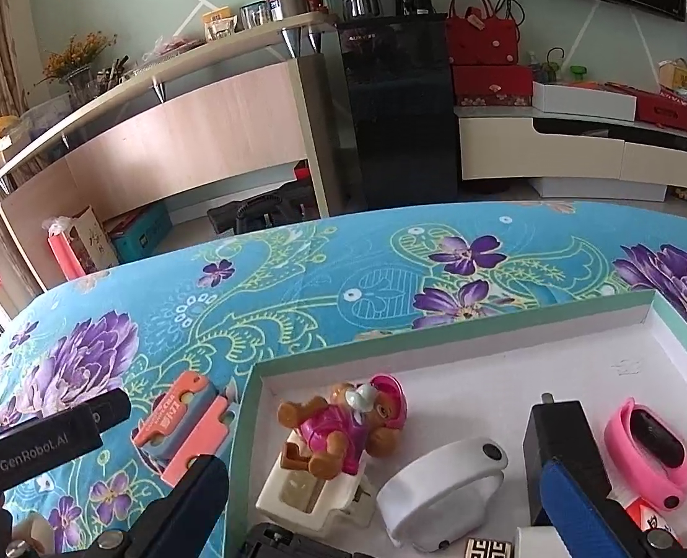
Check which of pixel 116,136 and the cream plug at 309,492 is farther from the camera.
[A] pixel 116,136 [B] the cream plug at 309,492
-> A
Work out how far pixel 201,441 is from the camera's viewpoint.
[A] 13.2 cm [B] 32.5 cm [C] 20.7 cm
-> C
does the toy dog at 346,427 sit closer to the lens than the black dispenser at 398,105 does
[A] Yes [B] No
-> A
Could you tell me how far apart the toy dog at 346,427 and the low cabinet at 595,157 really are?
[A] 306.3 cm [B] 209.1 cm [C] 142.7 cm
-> C
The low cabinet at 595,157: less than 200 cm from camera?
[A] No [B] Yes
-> B
